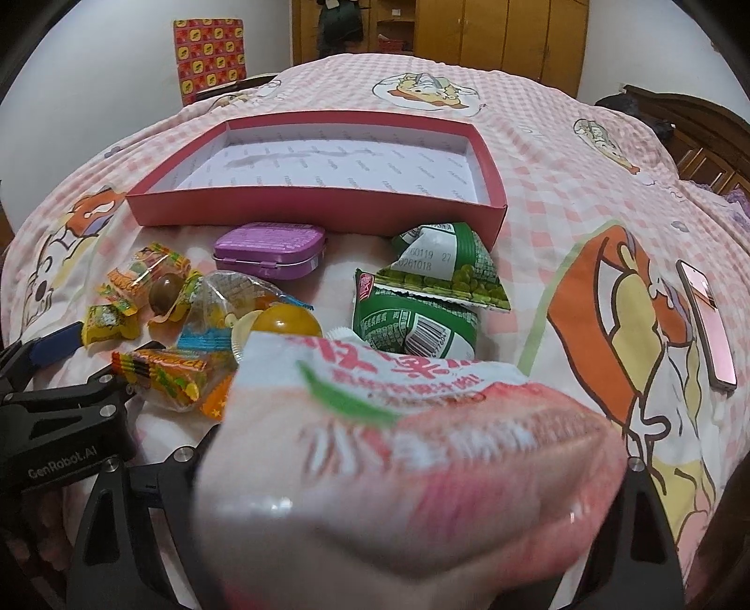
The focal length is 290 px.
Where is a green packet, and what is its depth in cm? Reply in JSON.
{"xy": [397, 323], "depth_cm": 10.2}
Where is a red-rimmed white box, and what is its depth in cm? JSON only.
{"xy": [365, 172], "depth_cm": 21.3}
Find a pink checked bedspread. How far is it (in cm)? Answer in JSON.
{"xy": [603, 217], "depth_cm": 16.8}
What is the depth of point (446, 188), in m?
0.20
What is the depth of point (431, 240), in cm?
11.5
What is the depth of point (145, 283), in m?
0.13
